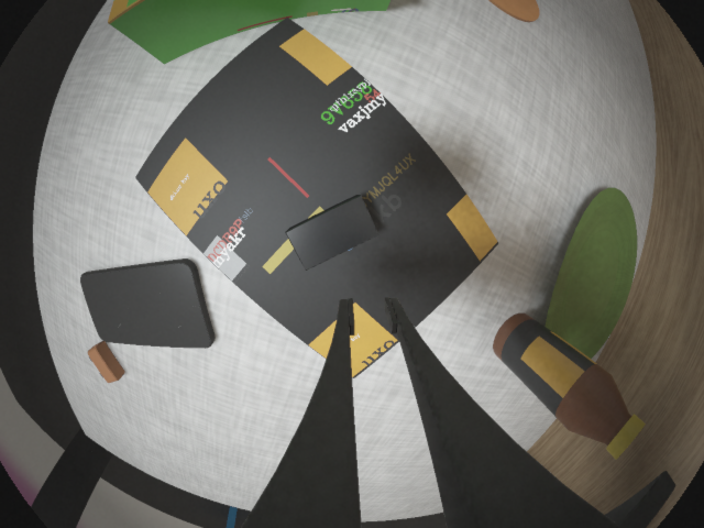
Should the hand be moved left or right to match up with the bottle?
Right
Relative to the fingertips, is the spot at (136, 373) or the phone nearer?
The phone
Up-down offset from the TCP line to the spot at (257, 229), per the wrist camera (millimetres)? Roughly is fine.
Up by 21 mm
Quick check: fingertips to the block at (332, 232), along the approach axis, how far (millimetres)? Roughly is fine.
39 mm
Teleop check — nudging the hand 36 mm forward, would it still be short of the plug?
No
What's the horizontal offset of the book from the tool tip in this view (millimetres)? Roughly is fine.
Left by 33 mm
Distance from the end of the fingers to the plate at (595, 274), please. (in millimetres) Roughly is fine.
308 mm
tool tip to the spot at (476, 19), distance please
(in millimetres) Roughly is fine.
251 mm
